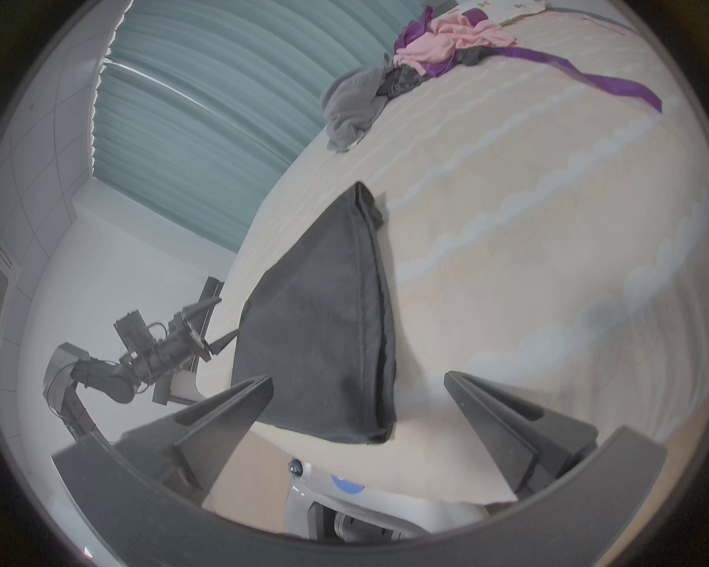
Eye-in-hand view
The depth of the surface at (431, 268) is 11.9 centimetres.
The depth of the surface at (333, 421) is 10.5 centimetres.
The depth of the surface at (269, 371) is 17.5 centimetres.
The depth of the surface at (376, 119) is 33.5 centimetres.
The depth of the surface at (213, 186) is 161.2 centimetres.
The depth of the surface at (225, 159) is 139.4 centimetres.
